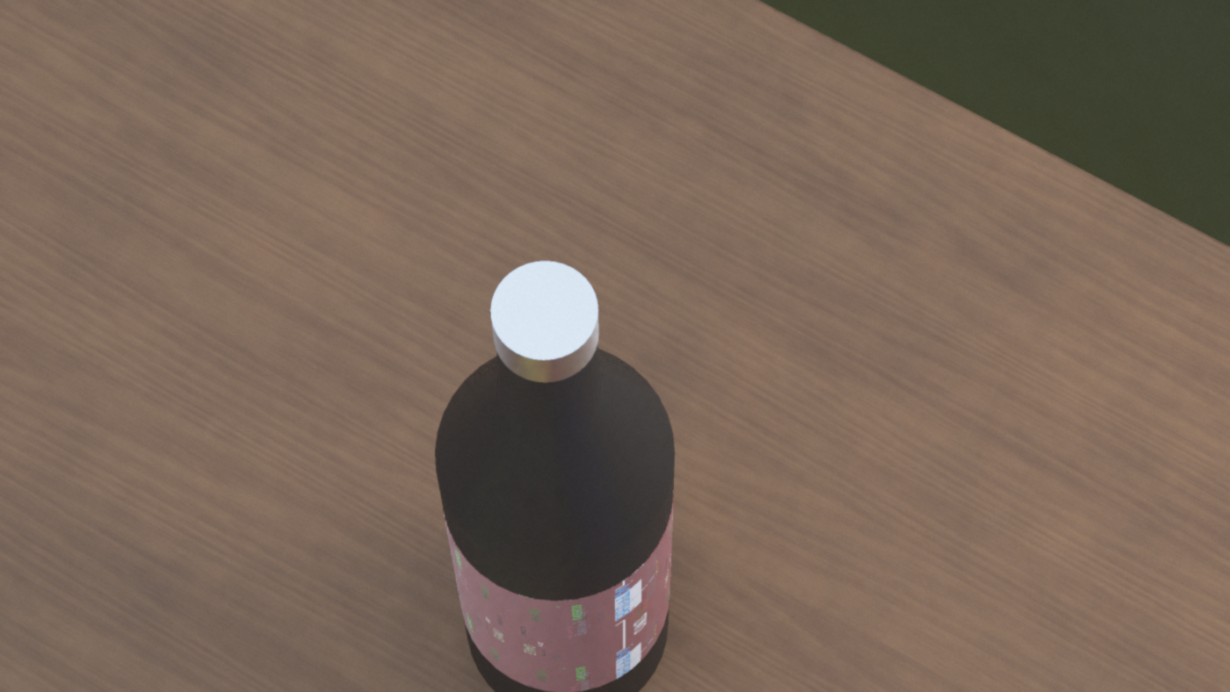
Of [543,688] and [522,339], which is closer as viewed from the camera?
[522,339]

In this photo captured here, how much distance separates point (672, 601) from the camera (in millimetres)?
1087

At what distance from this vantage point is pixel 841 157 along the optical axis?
115.7 cm

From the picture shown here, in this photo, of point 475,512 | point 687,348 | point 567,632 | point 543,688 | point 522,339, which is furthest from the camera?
point 687,348

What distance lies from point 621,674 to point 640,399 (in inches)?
6.74

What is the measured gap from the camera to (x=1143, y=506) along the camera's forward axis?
3.610ft

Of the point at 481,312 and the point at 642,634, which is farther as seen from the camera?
the point at 481,312

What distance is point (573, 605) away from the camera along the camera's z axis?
0.937 m

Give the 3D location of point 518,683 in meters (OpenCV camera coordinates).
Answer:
(-0.035, 0.121, 1.037)

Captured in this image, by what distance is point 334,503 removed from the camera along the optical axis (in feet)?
3.618

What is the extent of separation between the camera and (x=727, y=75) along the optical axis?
1172 millimetres

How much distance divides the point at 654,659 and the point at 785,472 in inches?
3.75

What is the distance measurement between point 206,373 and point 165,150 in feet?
0.325

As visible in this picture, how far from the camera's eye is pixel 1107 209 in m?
1.148

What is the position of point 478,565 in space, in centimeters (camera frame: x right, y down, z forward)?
(-4.4, 7.0, 92.7)

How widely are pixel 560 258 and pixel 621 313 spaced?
0.034 metres

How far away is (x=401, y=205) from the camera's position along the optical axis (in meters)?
1.150
